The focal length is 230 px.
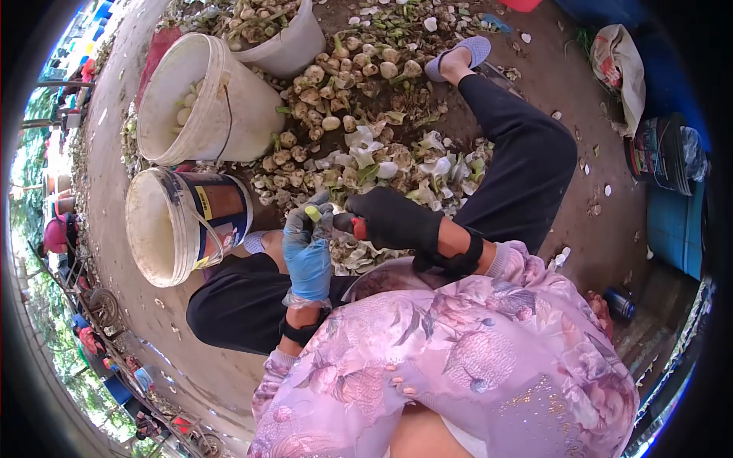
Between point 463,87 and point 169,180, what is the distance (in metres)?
0.715

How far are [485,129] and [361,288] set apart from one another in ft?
1.313

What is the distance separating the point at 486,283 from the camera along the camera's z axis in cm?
23.2

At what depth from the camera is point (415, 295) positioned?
25.2 centimetres

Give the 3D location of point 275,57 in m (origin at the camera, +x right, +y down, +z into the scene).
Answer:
(-0.219, -0.427, 0.430)

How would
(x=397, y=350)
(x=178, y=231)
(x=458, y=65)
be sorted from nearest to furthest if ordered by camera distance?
1. (x=397, y=350)
2. (x=178, y=231)
3. (x=458, y=65)

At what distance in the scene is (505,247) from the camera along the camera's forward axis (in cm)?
25.8

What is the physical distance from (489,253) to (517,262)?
0.038m

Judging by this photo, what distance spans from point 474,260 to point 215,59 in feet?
1.787

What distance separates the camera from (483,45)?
44.7 cm

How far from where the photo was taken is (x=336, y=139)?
0.645m

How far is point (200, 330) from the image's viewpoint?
11.51 inches

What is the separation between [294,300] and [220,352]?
1061 millimetres

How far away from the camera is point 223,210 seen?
0.552 meters

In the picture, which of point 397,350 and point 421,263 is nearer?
point 397,350

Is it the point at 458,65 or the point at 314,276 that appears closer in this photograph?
the point at 314,276

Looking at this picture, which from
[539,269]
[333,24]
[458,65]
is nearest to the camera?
[539,269]

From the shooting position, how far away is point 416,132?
59.5cm

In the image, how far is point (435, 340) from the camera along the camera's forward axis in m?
0.195

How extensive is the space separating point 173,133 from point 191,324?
0.494 meters

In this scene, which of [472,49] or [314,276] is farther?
[472,49]

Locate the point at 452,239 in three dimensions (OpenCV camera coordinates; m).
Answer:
(0.096, 0.011, 0.241)

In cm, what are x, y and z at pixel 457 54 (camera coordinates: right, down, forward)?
(24.9, -46.4, 45.3)
